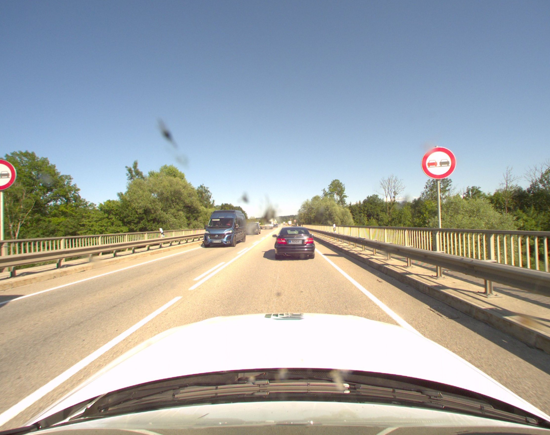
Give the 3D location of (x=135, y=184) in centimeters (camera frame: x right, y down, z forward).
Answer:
(-2334, -546, 4092)

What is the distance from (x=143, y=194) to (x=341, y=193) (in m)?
57.0

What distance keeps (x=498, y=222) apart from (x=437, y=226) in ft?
21.9

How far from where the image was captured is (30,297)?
17.8ft

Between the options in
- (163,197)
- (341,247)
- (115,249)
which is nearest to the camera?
(115,249)

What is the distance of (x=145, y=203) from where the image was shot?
1514 inches

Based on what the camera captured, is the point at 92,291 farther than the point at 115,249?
No

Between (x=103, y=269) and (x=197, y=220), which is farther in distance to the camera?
(x=197, y=220)

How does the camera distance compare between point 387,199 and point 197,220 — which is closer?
point 197,220

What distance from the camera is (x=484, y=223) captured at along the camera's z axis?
22754mm

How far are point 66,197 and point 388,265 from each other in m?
61.9

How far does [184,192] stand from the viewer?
1675 inches

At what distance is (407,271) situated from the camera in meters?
6.16

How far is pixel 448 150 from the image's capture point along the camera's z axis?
23.4ft

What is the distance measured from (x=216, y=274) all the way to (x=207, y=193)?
215 feet

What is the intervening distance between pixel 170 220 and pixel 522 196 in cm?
9089

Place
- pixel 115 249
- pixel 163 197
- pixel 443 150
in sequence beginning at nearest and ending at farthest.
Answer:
pixel 443 150 < pixel 115 249 < pixel 163 197

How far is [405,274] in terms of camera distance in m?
5.84

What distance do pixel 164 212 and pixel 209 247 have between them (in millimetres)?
29055

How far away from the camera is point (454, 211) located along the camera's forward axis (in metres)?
25.4

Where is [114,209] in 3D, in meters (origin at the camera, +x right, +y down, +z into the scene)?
(-25.39, -1.24, 38.58)

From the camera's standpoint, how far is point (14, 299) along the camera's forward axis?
5.22 m

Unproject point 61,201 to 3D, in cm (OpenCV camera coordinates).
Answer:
(-4297, -318, 4930)
